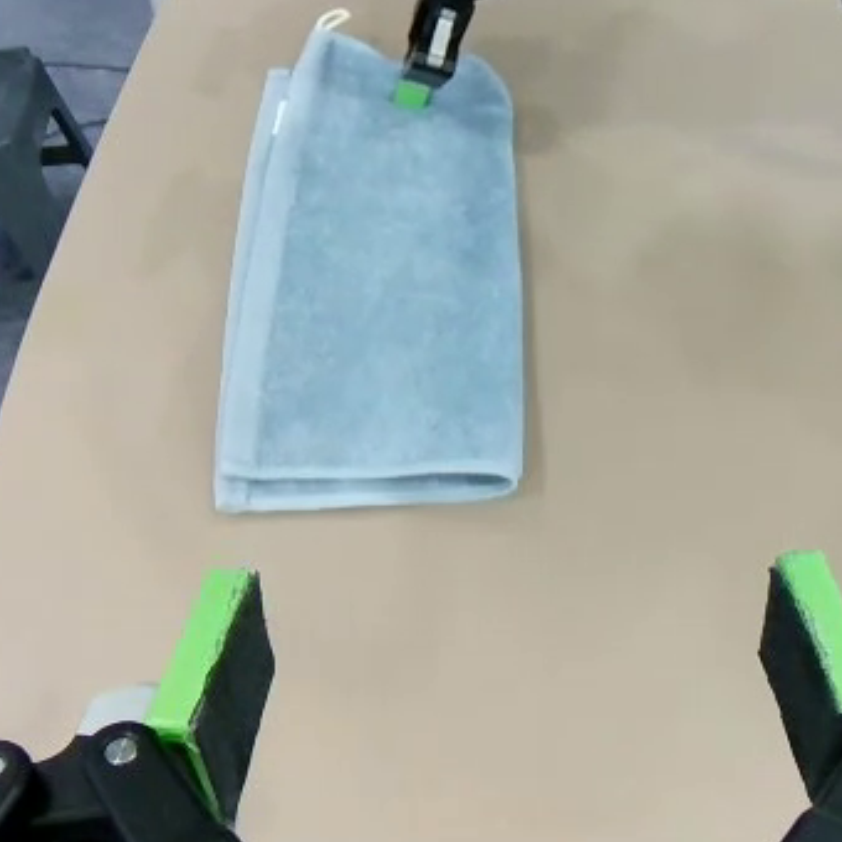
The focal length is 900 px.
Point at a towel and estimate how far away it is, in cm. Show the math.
Position in the image: (372, 370)
Endpoints: (234, 271), (518, 271)
Size in the image = 518 - 234 = 284 px
Physical size ≈ 17.8 cm
Depth = focal length * physical size / size in the image = 900 * 17.8 / 284 = 56.4 cm
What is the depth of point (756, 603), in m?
0.464
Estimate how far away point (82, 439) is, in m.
0.479
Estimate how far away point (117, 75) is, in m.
1.858
